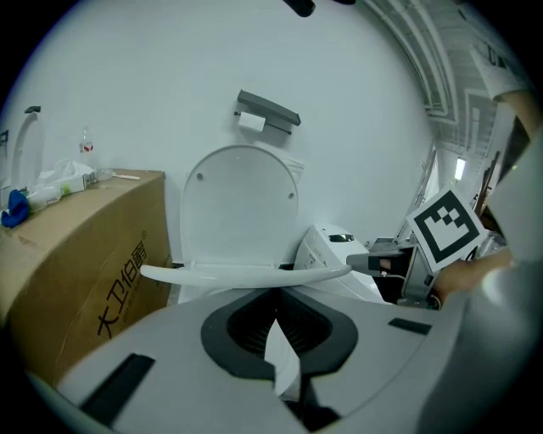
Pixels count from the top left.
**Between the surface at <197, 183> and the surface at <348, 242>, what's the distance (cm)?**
85.7

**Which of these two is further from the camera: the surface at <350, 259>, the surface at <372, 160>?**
surface at <372, 160>

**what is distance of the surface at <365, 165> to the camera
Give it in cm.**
82.9

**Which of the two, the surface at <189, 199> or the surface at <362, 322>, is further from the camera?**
surface at <189, 199>

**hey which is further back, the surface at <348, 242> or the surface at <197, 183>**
surface at <348, 242>

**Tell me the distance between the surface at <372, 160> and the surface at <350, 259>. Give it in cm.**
108.7

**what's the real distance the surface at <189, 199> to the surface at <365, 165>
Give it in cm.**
113.1

